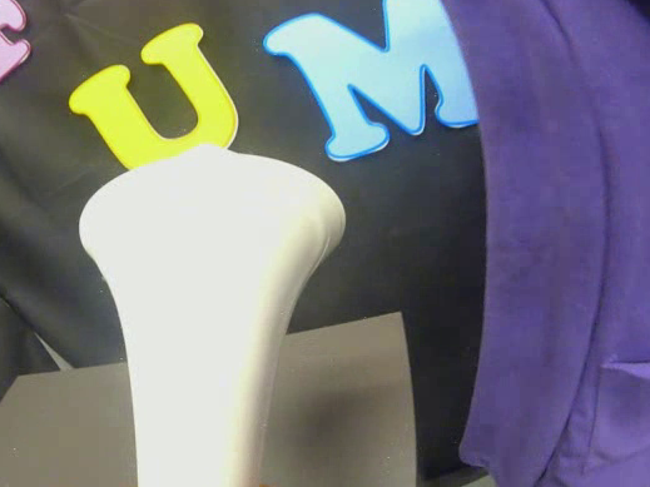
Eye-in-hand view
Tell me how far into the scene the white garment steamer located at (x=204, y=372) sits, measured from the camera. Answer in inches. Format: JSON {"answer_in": 3.8}
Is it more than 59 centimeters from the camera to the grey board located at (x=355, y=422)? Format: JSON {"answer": false}
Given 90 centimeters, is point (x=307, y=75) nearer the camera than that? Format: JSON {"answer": true}
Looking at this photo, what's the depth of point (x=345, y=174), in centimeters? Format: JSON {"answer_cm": 70.3}
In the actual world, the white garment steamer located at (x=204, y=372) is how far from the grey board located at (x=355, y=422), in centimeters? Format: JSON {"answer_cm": 17.2}
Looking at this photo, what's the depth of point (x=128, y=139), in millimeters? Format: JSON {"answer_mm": 692}
